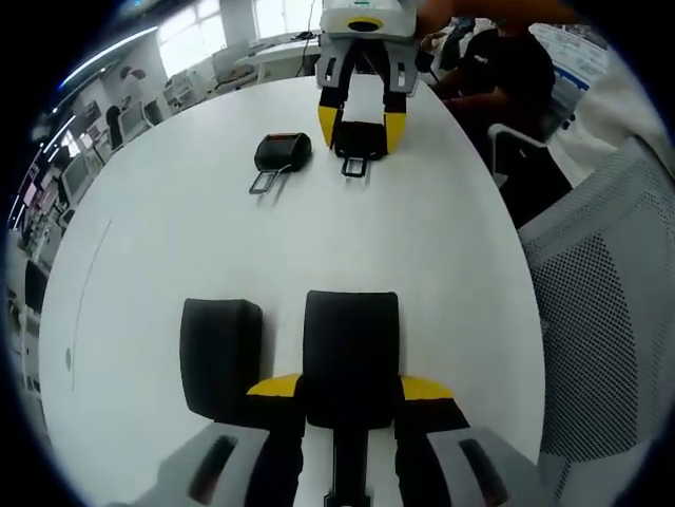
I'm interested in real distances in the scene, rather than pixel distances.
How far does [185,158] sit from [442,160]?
35.2 centimetres

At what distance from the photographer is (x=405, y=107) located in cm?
16.9

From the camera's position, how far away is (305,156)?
205 millimetres

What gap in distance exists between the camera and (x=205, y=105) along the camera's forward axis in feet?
1.209

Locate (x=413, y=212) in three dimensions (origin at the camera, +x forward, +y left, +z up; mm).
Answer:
(176, -56, 47)

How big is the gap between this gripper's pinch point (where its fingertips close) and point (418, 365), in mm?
42

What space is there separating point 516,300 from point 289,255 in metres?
0.182

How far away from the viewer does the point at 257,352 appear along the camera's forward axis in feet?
0.397

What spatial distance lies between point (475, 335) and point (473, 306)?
0.068 feet

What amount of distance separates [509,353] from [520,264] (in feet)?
0.262

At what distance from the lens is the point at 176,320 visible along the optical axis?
0.136 meters

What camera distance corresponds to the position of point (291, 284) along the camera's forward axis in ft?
0.489

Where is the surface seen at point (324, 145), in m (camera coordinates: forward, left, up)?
(0.222, 0.025, 0.138)

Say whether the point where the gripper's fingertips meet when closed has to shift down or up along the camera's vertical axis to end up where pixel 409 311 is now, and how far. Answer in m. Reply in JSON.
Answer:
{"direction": "up", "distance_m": 0.031}

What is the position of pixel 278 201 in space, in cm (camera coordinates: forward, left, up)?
(18.4, 5.9, 5.9)

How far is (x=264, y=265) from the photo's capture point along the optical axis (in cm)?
15.6

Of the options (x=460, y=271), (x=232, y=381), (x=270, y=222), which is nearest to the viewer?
(x=232, y=381)

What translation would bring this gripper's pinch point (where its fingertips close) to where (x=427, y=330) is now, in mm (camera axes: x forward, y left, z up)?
(18, -49, 19)

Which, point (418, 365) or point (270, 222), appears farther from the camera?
point (270, 222)

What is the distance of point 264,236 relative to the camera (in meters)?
0.168

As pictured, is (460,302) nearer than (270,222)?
Yes

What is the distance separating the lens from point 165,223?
7.17 inches

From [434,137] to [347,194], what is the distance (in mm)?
159

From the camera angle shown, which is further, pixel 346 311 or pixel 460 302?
pixel 460 302

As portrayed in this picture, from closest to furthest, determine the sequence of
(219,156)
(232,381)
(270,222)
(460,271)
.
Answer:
1. (232,381)
2. (460,271)
3. (270,222)
4. (219,156)

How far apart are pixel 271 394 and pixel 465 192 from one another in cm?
22.4

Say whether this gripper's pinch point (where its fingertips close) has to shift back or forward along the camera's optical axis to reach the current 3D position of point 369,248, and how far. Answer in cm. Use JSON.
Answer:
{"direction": "forward", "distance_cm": 4.5}
